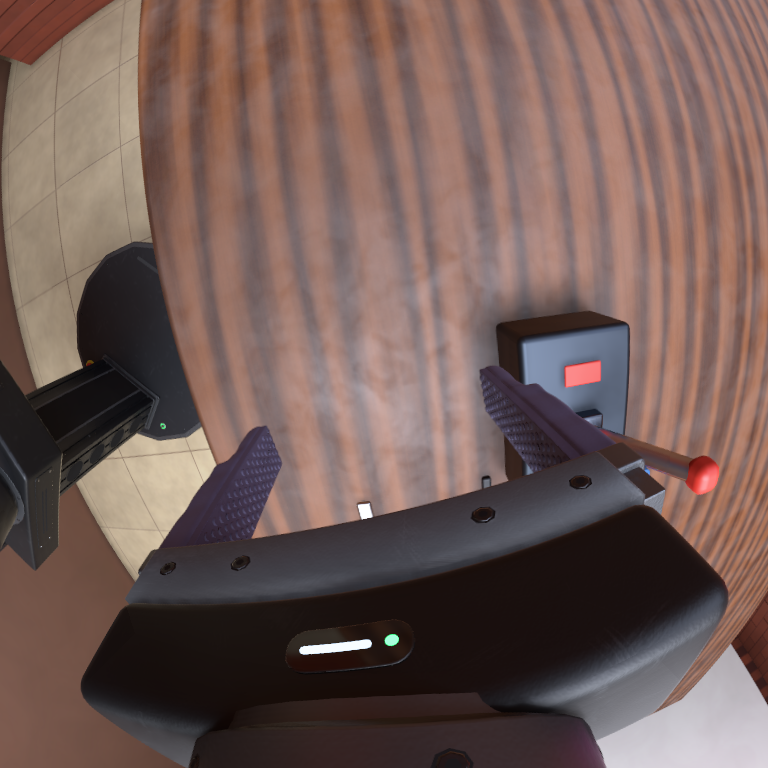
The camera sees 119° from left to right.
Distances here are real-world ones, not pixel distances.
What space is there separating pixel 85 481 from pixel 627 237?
2132 mm

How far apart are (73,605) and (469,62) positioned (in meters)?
2.269

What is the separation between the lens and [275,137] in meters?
0.264

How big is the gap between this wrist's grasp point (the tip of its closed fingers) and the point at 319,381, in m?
0.162

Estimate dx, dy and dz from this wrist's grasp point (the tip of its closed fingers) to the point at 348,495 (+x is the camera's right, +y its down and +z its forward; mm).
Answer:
(-34, 100, 190)

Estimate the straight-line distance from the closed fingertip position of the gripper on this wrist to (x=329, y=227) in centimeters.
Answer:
18.9

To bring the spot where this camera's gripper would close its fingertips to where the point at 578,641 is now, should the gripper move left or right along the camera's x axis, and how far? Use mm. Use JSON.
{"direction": "right", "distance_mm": 28}

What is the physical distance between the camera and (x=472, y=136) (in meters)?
0.260

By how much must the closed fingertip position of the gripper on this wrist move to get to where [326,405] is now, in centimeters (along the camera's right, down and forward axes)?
(-5.0, 0.2, 15.8)

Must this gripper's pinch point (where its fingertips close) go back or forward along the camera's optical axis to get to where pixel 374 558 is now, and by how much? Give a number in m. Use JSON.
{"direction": "back", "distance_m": 0.123}

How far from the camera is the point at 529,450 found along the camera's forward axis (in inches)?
4.94

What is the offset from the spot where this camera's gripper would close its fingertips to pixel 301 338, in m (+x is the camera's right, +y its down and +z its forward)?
(-0.070, -0.059, 0.138)

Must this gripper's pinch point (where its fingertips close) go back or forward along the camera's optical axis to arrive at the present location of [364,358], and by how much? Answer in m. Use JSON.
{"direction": "forward", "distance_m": 0.143}

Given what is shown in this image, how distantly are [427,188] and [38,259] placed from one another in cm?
174.0

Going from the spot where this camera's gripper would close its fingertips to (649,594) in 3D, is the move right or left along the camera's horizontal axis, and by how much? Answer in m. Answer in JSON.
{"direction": "right", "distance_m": 0.040}

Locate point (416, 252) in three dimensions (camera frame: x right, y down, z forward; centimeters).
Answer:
(2.7, -11.1, 29.6)

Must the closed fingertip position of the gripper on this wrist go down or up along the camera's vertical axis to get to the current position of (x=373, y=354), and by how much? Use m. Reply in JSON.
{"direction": "up", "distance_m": 0.044}

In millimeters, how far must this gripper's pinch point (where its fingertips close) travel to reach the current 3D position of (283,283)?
183

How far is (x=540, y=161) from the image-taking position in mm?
264

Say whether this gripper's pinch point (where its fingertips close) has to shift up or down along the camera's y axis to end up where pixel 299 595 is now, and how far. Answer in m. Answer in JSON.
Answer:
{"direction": "down", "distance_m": 0.019}
